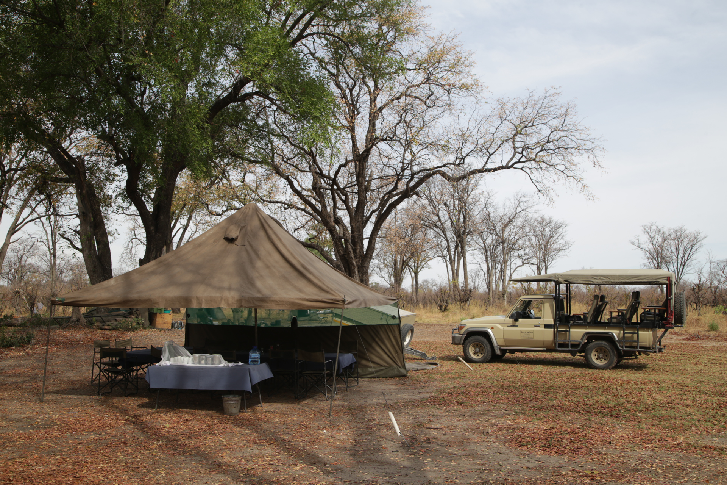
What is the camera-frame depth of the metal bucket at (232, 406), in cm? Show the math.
Opposite edges: (231, 394), (231, 415)
Real span across the view ≈ 31.1 cm
Span in pixels = 415 - 394 = 21 px
Focal length ≈ 530 px
Distance = focal length · real span / span in pixels = 530 · 31.1 / 21 = 784.9 cm
